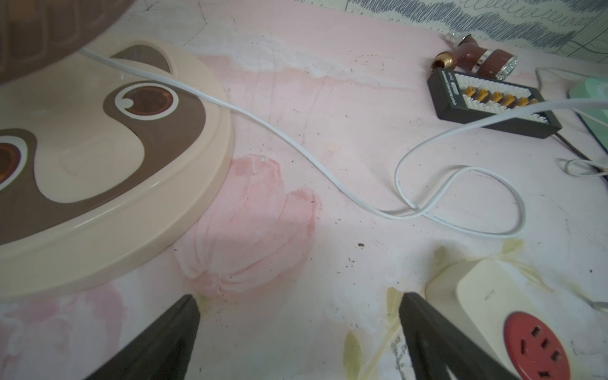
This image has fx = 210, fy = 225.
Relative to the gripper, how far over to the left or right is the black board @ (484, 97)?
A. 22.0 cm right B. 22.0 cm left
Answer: A.
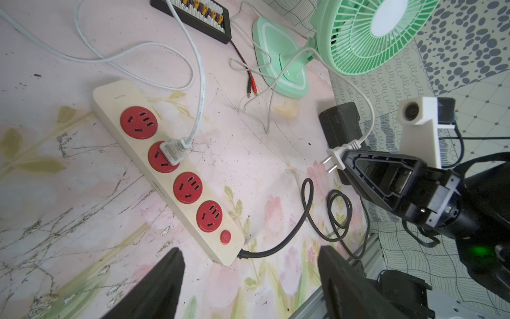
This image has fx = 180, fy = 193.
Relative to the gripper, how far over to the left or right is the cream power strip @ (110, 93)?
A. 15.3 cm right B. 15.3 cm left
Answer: B.
